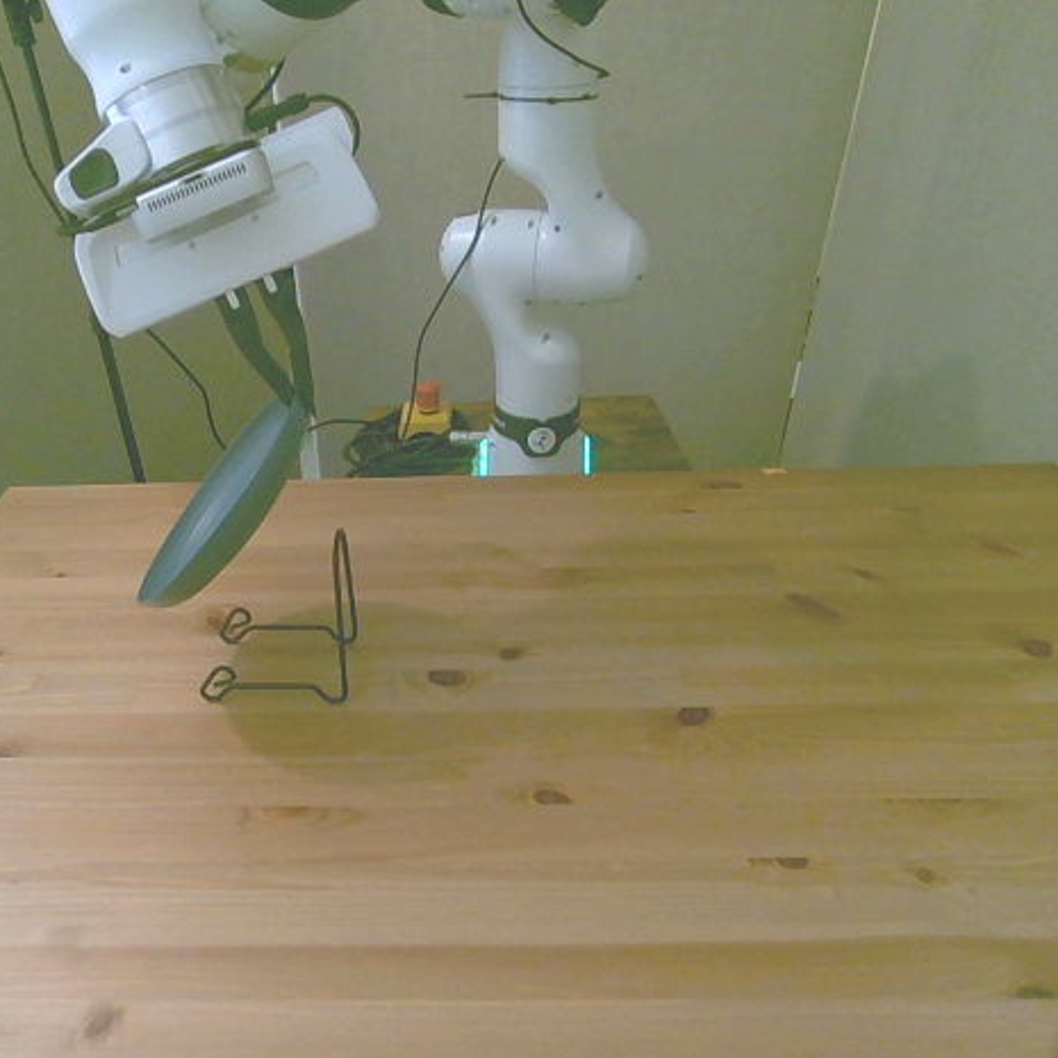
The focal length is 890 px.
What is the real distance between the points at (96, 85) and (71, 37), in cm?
2.8
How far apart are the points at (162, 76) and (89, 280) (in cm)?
13.2
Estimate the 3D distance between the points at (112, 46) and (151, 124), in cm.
4.7
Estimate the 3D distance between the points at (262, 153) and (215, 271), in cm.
8.0
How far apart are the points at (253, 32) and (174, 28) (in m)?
0.059
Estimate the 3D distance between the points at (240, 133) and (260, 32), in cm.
7.1
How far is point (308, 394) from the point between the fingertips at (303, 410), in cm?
1.7
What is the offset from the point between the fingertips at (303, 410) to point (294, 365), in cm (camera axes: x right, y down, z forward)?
-0.4, -2.8, -2.0
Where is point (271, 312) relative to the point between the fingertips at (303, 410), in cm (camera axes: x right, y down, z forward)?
-1.8, -6.2, -3.1
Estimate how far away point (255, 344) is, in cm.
60.6
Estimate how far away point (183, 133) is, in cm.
53.7
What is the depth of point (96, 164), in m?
0.547
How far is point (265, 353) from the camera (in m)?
0.608
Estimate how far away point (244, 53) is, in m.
0.590
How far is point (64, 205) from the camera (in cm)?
55.4
